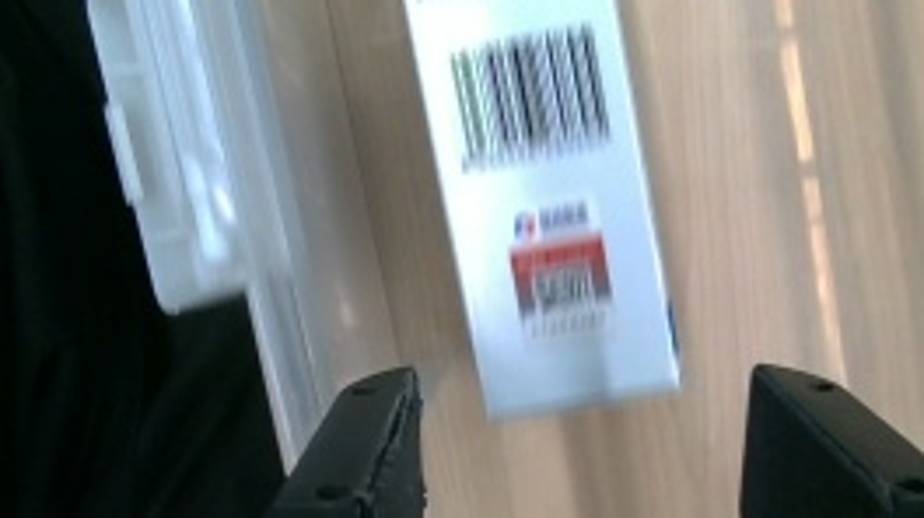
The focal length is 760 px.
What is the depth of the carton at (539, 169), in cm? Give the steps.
True size ≈ 3.4 cm
Opposite edges: (442, 187), (642, 152)
Apparent size = sqrt((642 - 442)^2 + (187 - 152)^2) = 203 px
Distance = focal length * true size / apparent size = 760 * 3.4 / 203 = 12.7 cm
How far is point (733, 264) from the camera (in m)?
0.222
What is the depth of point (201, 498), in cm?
27.5
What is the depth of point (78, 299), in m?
0.240
